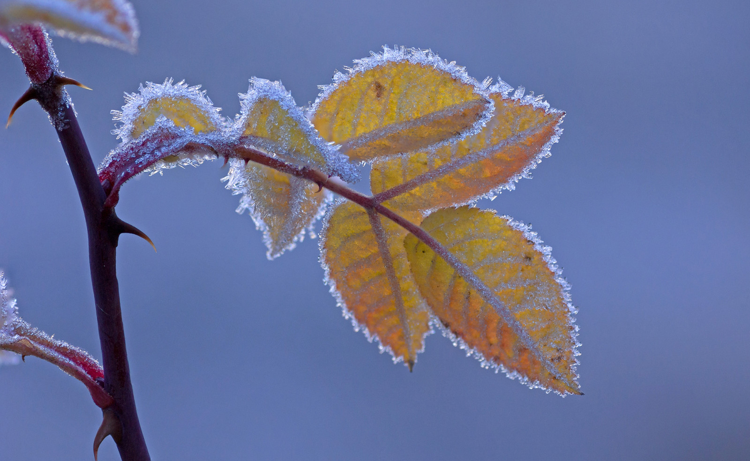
Q1. Where along the depth axis is the small leaflet at column 472, row 158, counting from the camera? (in centimetres) Just the number.
A1. 8.6

Q2. The small leaflet at column 472, row 158, length end to end? (in centimetres) Just the number.
A2. 2.7

